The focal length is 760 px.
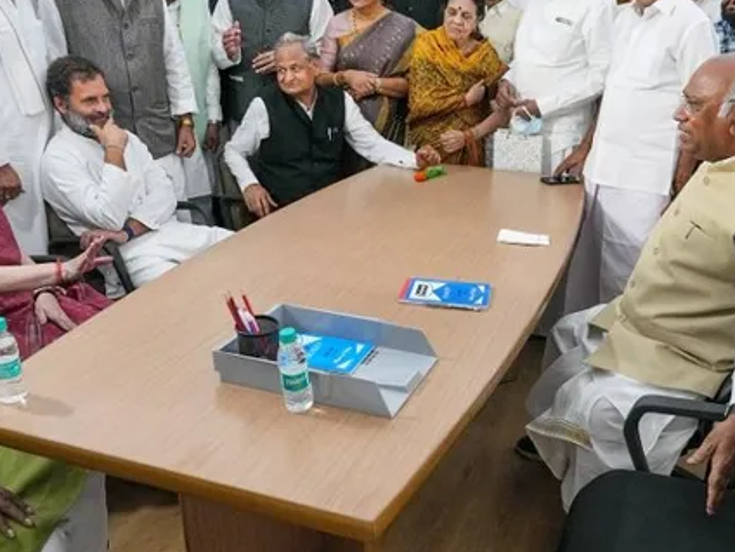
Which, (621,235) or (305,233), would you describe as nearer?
(305,233)

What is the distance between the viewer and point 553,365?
194cm

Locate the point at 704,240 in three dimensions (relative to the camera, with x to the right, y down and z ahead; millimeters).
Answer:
(704, -75, 1521)

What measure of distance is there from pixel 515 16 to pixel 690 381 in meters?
2.25

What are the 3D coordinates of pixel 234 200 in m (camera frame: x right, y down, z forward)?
(-0.52, -0.30, 3.06)

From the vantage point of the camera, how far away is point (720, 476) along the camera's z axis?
1254 millimetres

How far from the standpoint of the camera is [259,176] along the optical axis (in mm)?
3080

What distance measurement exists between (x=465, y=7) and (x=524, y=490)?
5.97ft

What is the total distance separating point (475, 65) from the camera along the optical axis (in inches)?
118

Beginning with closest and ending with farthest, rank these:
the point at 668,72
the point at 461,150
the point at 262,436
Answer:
the point at 262,436 < the point at 668,72 < the point at 461,150

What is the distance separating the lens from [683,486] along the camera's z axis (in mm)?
1384

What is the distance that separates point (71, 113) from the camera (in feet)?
8.30

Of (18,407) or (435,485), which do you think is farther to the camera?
(435,485)

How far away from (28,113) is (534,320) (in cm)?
194

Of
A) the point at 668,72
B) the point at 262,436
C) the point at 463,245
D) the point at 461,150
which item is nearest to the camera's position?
the point at 262,436

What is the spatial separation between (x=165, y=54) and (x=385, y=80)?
2.86 ft

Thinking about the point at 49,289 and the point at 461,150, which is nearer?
the point at 49,289

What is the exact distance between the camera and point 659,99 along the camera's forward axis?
101 inches

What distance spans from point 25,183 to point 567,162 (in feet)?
6.45

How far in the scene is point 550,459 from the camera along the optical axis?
5.98 ft

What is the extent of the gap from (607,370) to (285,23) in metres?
2.24

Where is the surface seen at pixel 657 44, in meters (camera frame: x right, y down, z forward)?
(0.99, -0.79, 2.52)

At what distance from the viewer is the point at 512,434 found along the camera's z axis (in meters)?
2.46
